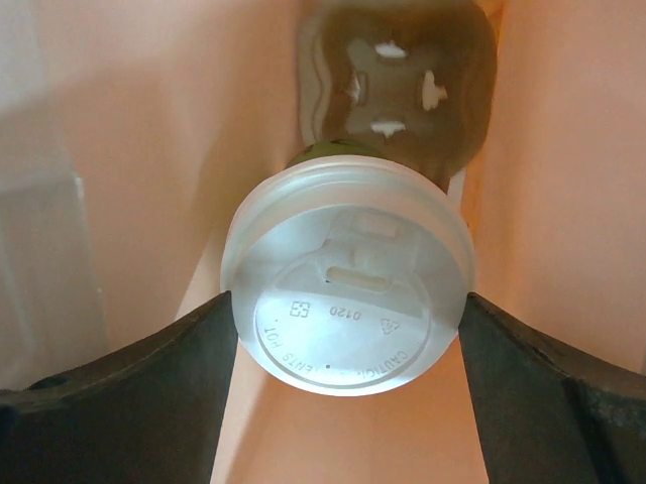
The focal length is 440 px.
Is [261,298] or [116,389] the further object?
[261,298]

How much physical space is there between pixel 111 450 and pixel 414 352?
0.302ft

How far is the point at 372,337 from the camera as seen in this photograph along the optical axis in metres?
0.14

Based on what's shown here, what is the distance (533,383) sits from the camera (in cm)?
8.4

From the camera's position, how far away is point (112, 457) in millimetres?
72

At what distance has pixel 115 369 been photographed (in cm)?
8.4

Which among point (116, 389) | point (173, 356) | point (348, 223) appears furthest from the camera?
point (348, 223)

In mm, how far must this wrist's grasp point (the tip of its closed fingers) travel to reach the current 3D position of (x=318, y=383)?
31

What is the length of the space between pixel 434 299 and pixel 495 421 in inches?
1.45

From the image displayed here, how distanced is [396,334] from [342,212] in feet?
0.15

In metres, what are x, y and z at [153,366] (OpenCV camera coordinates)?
(-0.033, 0.025, 0.088)

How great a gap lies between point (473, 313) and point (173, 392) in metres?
0.08

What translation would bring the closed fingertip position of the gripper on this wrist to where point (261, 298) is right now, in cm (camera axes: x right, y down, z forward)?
(-2.7, -0.2, -1.3)

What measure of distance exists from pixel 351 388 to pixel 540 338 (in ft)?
0.24

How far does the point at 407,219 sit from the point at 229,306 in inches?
2.40

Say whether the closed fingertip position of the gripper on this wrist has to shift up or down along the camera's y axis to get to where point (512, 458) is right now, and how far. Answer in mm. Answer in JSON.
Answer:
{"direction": "down", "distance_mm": 29}

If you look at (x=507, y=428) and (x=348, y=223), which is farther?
(x=348, y=223)

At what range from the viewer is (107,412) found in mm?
71

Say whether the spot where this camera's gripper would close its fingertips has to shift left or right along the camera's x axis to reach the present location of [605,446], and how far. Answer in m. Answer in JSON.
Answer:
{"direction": "right", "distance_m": 0.032}

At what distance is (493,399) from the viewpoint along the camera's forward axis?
10.9 cm

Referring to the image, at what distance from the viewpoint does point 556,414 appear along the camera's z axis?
7.4cm

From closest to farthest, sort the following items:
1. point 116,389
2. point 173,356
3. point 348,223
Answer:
point 116,389, point 173,356, point 348,223

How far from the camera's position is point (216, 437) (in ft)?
0.41

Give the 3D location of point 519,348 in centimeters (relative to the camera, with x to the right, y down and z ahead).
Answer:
(4.3, 2.3, 9.2)

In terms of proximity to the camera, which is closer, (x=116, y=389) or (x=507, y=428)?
(x=116, y=389)

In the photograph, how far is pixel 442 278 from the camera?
0.408 ft

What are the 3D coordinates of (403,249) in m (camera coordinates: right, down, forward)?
(0.023, 0.002, 0.121)
